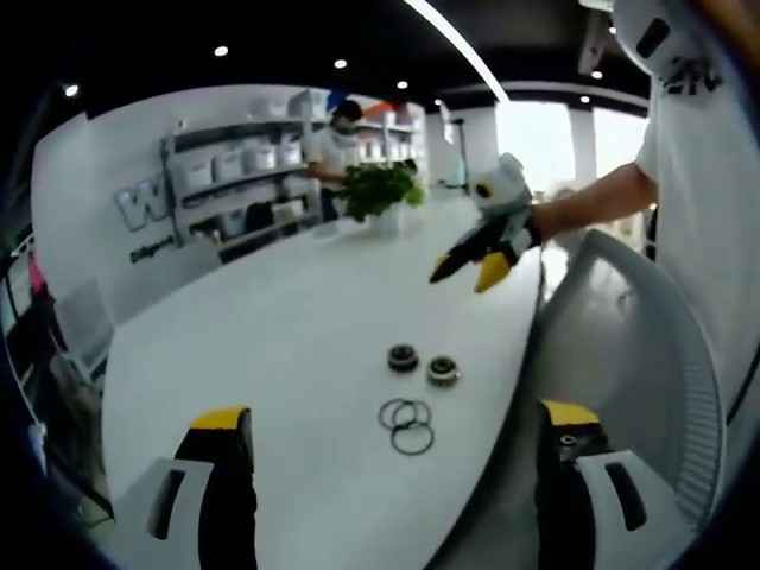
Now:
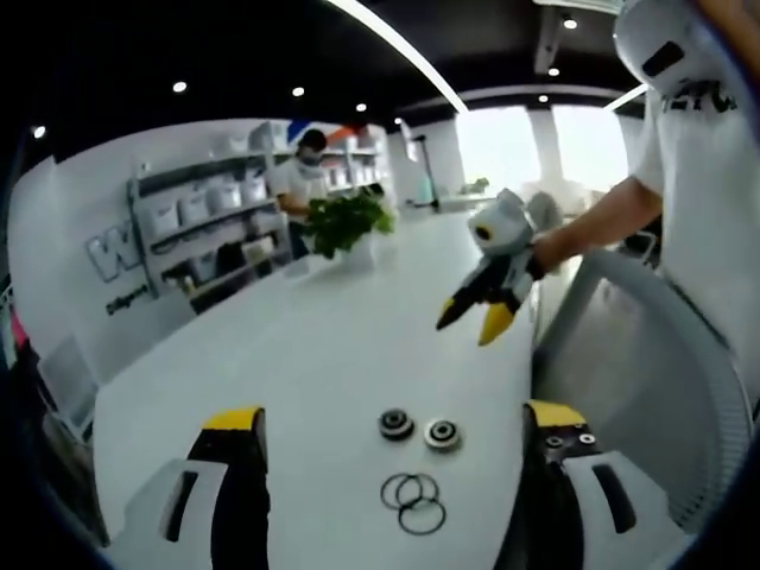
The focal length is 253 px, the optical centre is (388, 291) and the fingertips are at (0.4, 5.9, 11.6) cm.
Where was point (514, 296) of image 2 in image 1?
[512, 248]
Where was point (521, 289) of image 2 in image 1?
[519, 242]
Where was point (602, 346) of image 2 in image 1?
[597, 322]
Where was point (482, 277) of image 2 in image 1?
[480, 235]
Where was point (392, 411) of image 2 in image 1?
[401, 346]
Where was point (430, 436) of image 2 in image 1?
[431, 369]
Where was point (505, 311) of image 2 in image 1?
[502, 262]
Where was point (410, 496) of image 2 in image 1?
[405, 419]
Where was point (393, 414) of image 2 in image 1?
[402, 348]
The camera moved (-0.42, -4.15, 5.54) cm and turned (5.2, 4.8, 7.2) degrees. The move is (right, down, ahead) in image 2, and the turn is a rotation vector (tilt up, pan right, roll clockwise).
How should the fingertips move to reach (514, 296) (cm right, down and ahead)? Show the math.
Match in image 1: (512, 248)
Lens distortion: too large to triangulate
Depth ≈ 25.7 cm
Right of the camera ≈ 14.0 cm
Down from the camera ≈ 0.5 cm
Offset = (right, down, depth) - fingertips = (14.0, 0.5, 25.7) - (0.4, 5.9, 11.6) = (13.6, -5.4, 14.1) cm
Between the fingers? no
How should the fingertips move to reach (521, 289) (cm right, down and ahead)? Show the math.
Match in image 1: (519, 242)
Lens distortion: too large to triangulate
Depth ≈ 26.2 cm
Right of the camera ≈ 15.3 cm
Down from the camera ≈ -0.3 cm
Offset = (right, down, depth) - fingertips = (15.3, -0.3, 26.2) - (0.4, 5.9, 11.6) = (14.9, -6.2, 14.6) cm
Between the fingers? no
